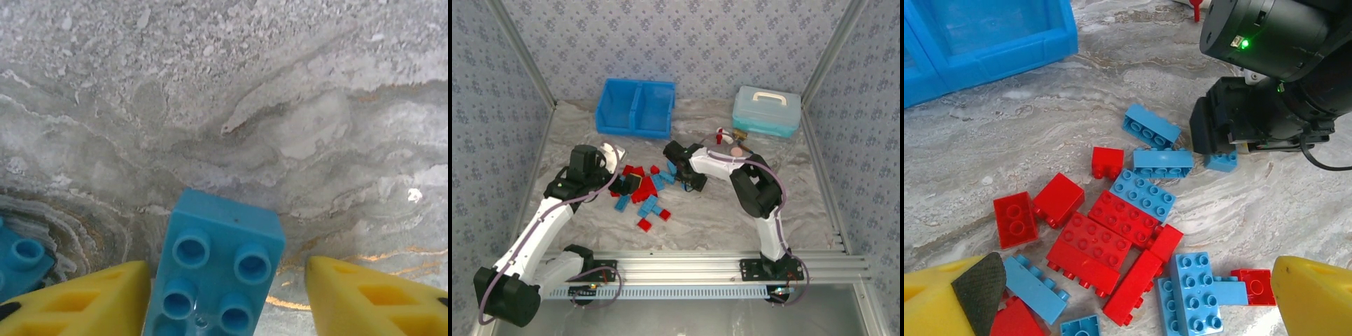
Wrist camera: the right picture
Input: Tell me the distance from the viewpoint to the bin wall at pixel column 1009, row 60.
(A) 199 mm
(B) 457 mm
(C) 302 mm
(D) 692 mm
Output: C
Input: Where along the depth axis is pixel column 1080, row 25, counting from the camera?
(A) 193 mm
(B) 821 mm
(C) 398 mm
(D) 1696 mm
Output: C
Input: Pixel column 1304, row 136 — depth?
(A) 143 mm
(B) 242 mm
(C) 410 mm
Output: B
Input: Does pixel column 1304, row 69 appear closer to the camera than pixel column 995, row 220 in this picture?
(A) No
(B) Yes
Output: B
